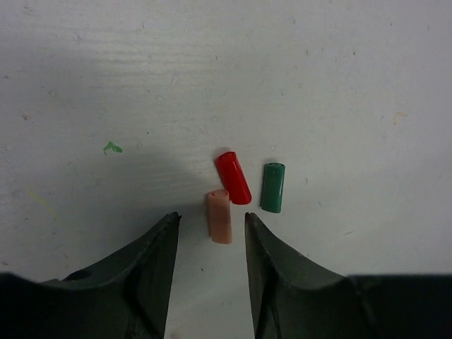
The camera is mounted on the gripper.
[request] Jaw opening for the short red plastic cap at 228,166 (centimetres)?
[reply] 1.3 cm
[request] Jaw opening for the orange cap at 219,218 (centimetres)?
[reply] 1.3 cm
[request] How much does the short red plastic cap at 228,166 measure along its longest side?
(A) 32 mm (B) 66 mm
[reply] (A) 32 mm
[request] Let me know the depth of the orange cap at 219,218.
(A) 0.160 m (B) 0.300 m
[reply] (A) 0.160 m
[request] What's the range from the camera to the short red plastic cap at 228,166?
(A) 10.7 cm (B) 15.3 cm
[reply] (B) 15.3 cm
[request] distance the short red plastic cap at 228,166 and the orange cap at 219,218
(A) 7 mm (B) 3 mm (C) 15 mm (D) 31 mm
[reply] (D) 31 mm
